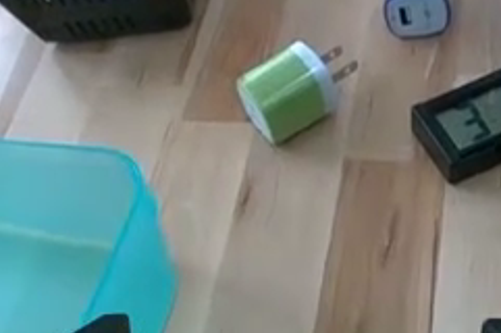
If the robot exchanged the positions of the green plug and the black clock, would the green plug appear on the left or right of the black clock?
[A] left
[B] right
B
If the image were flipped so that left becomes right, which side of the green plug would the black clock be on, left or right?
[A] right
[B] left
B
